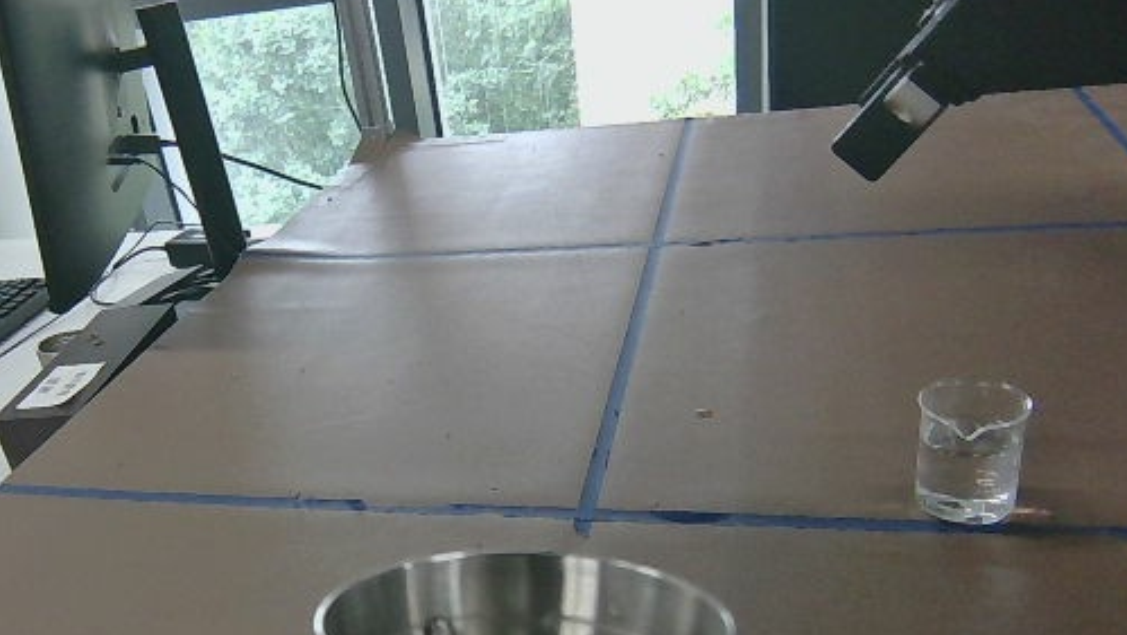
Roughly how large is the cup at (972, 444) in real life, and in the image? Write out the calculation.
Real span ≈ 7.1 cm
Opposite edges: (970, 523), (975, 381)
Apparent span = √((975 − 970)² + (523 − 381)²) = 142 px
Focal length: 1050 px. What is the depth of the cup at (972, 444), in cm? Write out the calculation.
Distance from the camera = focal length × real span ÷ apparent span = 1050 × 7.1 ÷ 142 = 52.5 cm
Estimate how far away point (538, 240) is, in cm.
95.9
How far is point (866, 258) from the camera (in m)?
0.814
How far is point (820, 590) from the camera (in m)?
0.497
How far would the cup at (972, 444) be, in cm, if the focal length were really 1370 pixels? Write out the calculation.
Distance from the camera = focal length × real span ÷ apparent span = 1370 × 7.1 ÷ 142 = 68.5 cm
